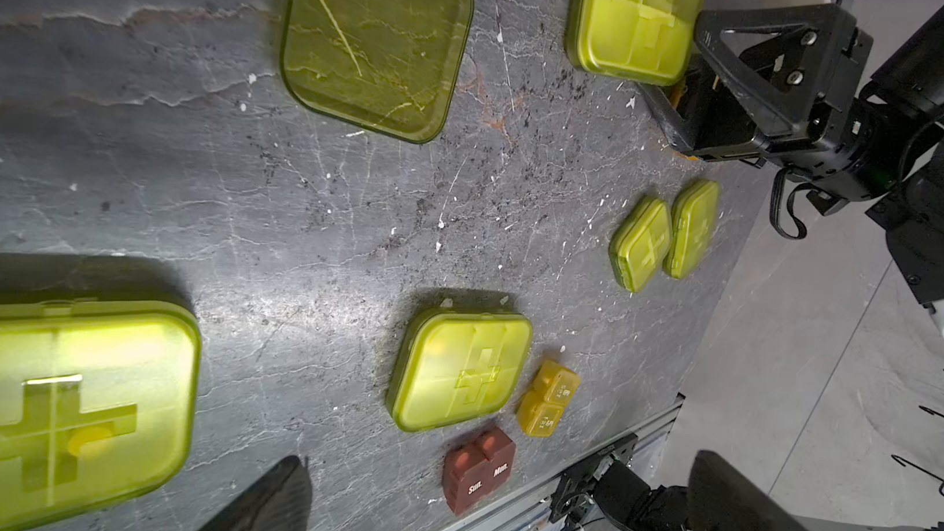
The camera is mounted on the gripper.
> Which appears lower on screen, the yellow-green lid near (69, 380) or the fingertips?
the fingertips
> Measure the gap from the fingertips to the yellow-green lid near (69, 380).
13.0 centimeters
